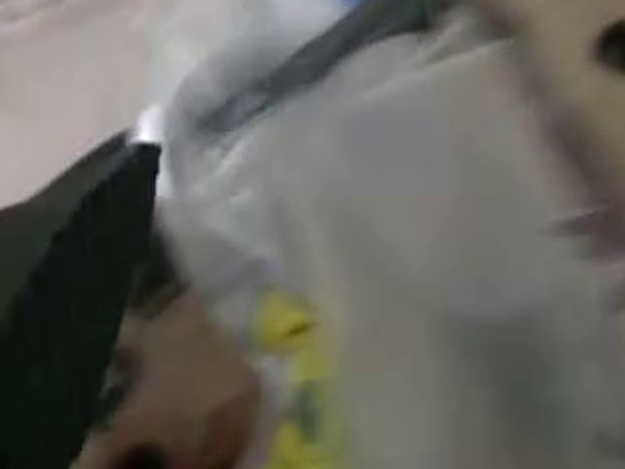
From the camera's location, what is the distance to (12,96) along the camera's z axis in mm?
442

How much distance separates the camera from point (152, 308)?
0.52m

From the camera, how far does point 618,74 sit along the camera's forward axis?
24.07 inches

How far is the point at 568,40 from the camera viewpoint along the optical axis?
63.5 centimetres
